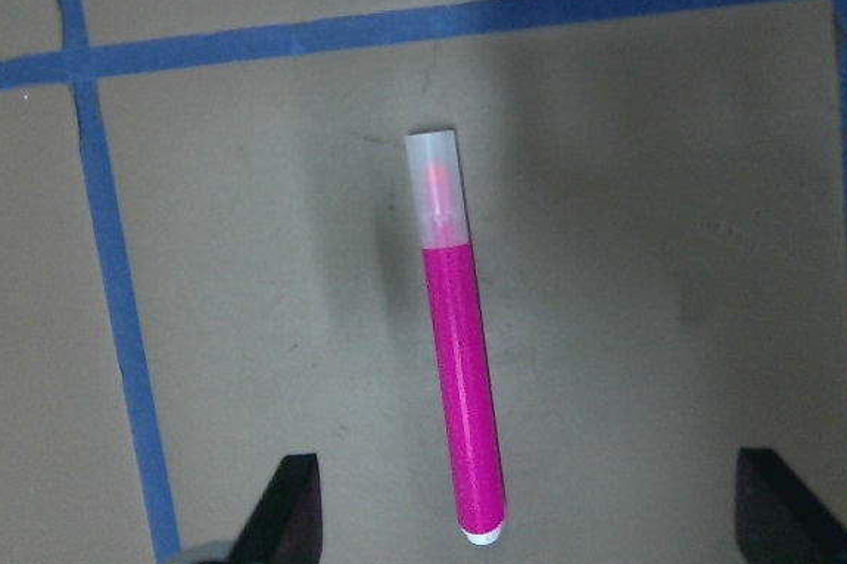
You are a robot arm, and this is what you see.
need to line the fingers up with the magenta pen, which way, left or right?
Left

Question for the scene: gripper goes 0.03 metres ahead in its facing direction — is the magenta pen still beyond it?
Yes

